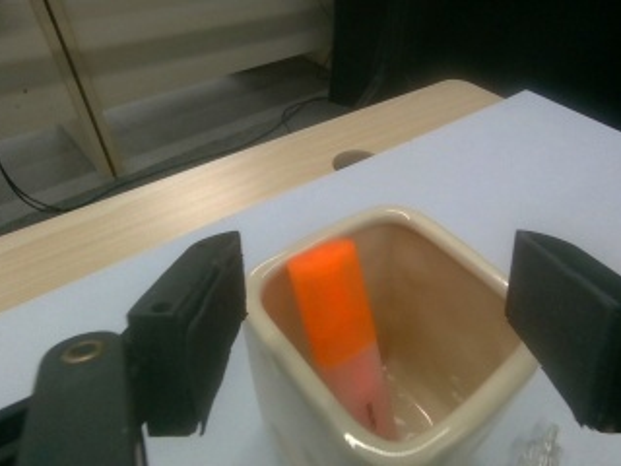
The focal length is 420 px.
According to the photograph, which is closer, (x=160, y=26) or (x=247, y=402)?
(x=247, y=402)

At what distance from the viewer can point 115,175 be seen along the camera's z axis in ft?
4.727

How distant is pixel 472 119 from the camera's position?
17.13 inches

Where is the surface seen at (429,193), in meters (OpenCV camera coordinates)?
(0.100, -0.033, 0.346)

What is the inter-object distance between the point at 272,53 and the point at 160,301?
1.698 m

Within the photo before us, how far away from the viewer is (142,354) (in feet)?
0.225

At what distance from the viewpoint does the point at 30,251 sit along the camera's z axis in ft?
1.077

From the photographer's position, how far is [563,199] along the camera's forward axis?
33.9 centimetres

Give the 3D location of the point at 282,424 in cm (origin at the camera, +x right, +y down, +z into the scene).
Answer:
(-1.0, 6.8, 14.9)

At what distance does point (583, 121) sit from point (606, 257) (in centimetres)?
21.2

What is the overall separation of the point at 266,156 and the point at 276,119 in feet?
4.565

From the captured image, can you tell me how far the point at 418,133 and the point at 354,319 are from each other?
35.2 cm

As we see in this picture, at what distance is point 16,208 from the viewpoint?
4.393 ft

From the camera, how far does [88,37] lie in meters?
1.195

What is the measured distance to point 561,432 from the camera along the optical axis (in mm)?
206

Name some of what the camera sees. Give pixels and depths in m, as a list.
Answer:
- orange marker (338, 331): 0.147 m
- cream cup (468, 426): 0.105 m

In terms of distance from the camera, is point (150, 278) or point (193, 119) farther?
point (193, 119)

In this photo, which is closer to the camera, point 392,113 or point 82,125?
point 392,113
